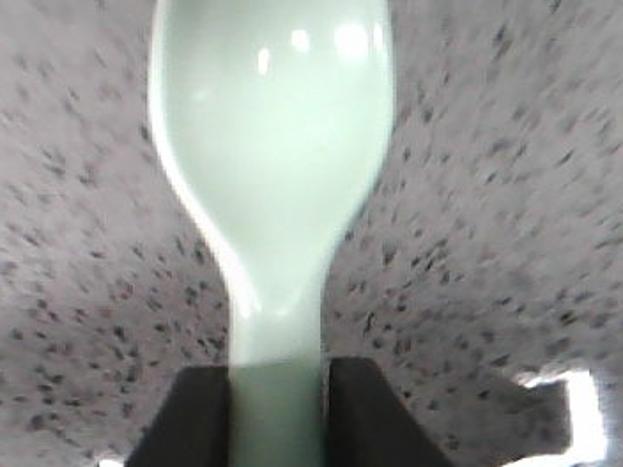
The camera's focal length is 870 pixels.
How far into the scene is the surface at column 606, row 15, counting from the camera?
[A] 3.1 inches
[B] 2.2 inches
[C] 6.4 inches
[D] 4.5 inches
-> [C] 6.4 inches
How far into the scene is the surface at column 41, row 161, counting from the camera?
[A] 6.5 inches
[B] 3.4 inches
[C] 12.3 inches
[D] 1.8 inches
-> [A] 6.5 inches
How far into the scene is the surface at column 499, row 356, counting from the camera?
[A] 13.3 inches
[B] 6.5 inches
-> [B] 6.5 inches
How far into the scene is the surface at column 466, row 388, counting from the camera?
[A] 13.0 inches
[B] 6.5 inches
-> [B] 6.5 inches
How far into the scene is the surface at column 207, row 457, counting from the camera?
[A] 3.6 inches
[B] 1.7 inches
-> [A] 3.6 inches
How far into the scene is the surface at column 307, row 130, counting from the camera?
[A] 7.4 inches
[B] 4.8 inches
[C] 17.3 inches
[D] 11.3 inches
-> [B] 4.8 inches
